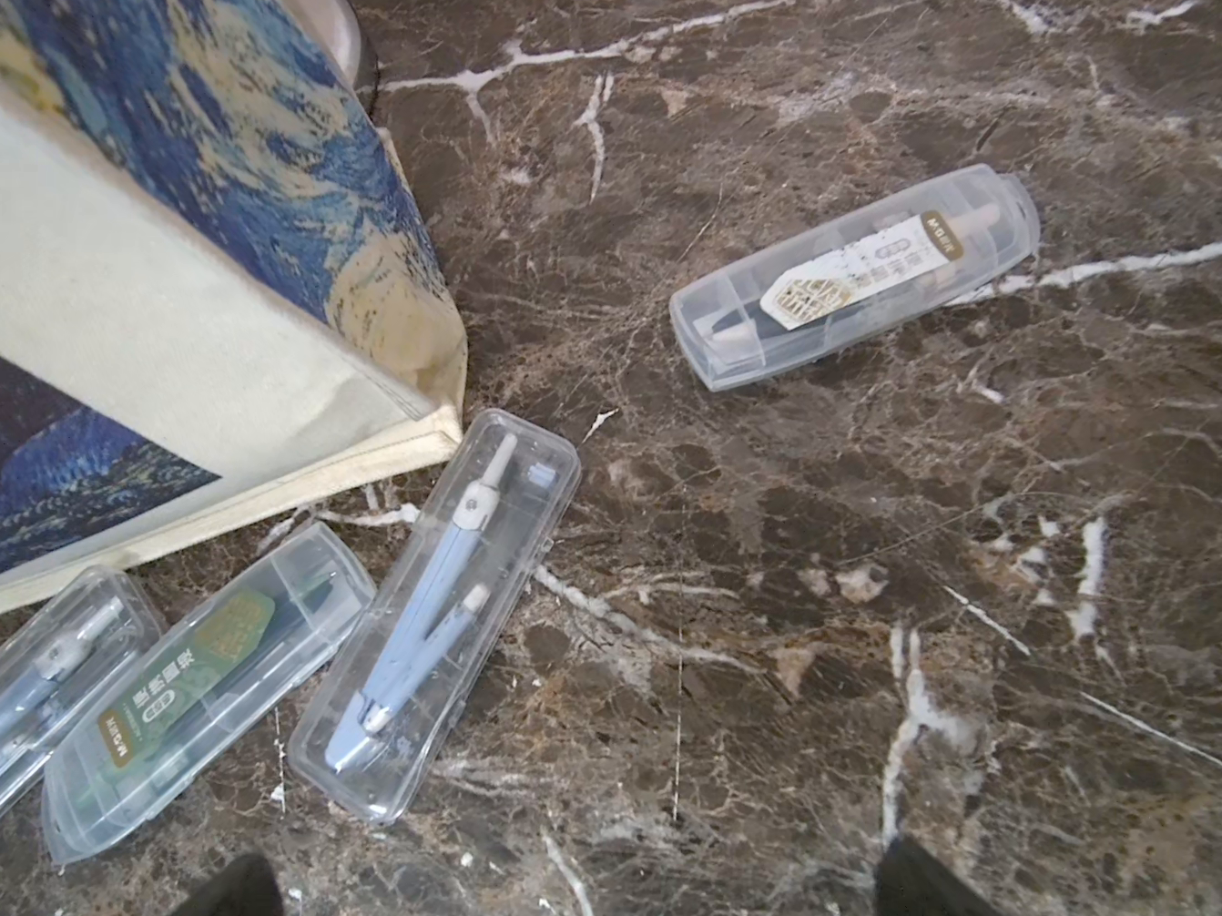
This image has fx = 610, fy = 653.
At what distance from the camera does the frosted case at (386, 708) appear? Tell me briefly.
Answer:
Somewhere near 20.8 cm.
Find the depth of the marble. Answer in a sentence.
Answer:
That's 20.1 cm.
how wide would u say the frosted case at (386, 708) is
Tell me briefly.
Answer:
roughly 4.7 cm
